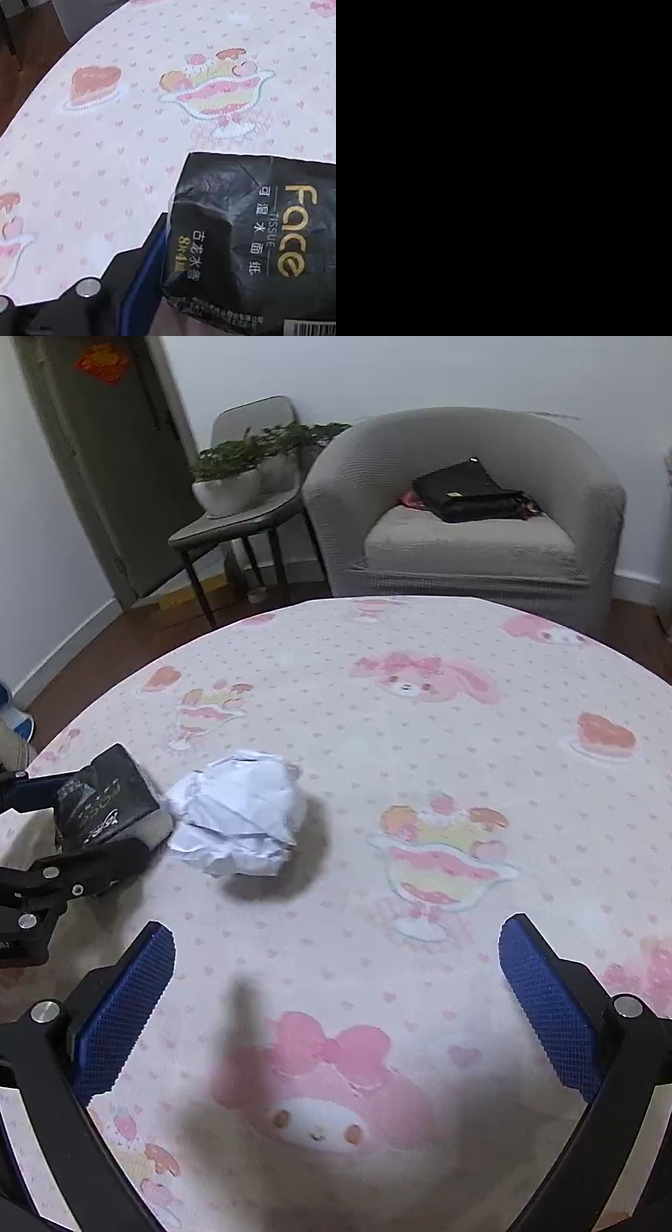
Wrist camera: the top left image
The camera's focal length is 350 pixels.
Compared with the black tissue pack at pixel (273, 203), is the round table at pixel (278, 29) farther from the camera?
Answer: yes
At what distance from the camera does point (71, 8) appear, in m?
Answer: 0.853 meters from the camera.
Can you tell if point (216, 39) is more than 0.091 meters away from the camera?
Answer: yes
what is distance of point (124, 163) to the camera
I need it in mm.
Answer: Depth: 152 millimeters.
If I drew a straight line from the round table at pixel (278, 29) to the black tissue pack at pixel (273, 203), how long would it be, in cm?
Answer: It comes to 12.4 centimeters.
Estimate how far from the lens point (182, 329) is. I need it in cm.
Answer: Depth: 11.1 centimeters.
